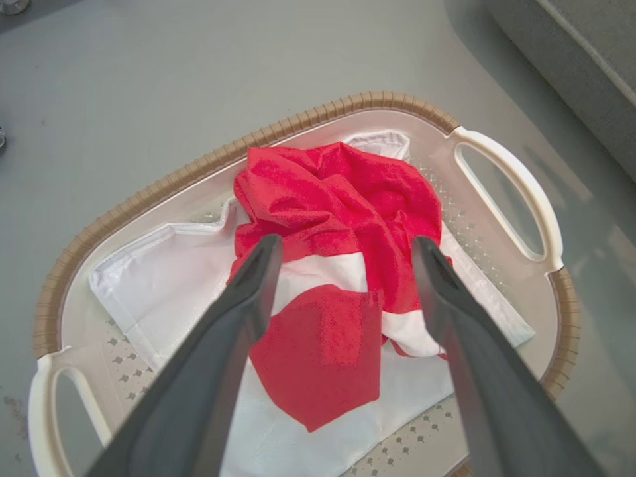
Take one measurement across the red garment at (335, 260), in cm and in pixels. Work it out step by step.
Real size ≈ 18.2 cm
Opposite edges: (331, 419), (339, 143)
Apparent size = √((339 − 331)² + (419 − 143)²) = 276 px
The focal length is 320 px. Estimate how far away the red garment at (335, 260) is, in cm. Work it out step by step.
Distance from the camera = focal length × real size ÷ apparent size = 320 × 18.2 ÷ 276 = 21.1 cm
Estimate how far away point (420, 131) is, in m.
0.24
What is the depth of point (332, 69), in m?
0.42
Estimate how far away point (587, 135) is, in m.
0.43
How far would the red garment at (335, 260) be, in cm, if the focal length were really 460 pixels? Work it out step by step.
Distance from the camera = focal length × real size ÷ apparent size = 460 × 18.2 ÷ 276 = 30.3 cm
